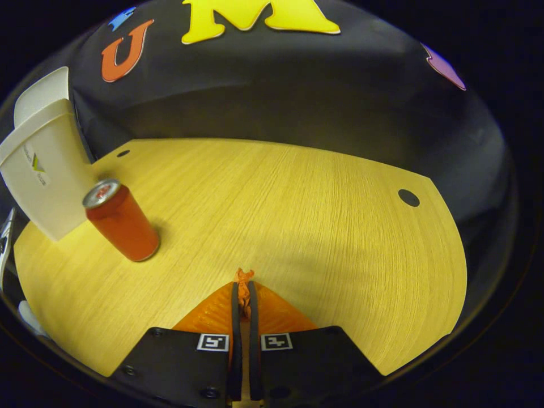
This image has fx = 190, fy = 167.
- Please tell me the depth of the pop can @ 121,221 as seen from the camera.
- Roughly 134 mm.
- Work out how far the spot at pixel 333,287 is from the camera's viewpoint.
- It's about 173 mm away.
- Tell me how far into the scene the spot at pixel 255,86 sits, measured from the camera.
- Approximately 320 mm.
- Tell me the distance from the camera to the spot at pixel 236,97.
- Roughly 350 mm.
